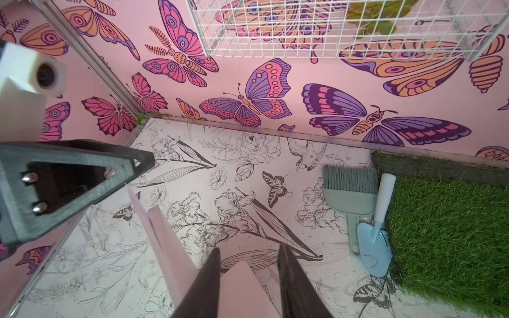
Question: How much further along its pointing direction must the tool tip go to reach the level of the small blue trowel at (375, 247)?
Answer: About 18.6 centimeters

Question: Robot self-check: advance 20 centimeters in gripper direction; still short of the grey-green brush at (350, 198)? (yes/no)
Answer: Yes

Question: Relative to my fingertips, how far to the side is the small blue trowel at (375, 247)?
Answer: Right: 25.1 centimeters

Question: For alignment with the grey-green brush at (350, 198), is a left correction of the hand required? (yes/no)
Answer: No

